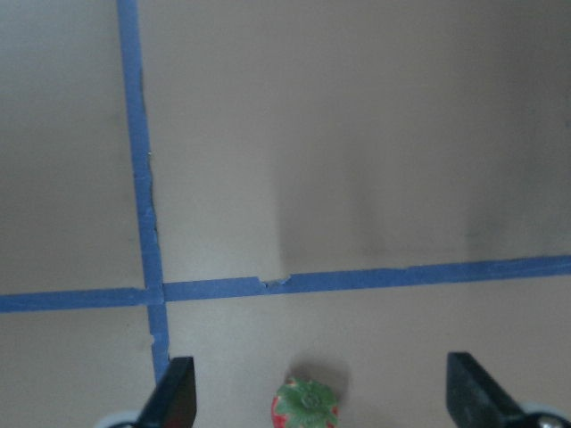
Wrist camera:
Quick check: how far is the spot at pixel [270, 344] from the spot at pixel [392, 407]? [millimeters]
Approx. 69 mm
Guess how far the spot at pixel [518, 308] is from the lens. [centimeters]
Approx. 20.3 cm
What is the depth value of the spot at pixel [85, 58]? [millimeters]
Approx. 206 mm
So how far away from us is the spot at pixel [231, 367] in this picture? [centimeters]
Approx. 21.4 cm
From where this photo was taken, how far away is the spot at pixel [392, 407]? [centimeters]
Approx. 21.0 cm
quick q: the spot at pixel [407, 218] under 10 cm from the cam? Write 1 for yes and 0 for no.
0
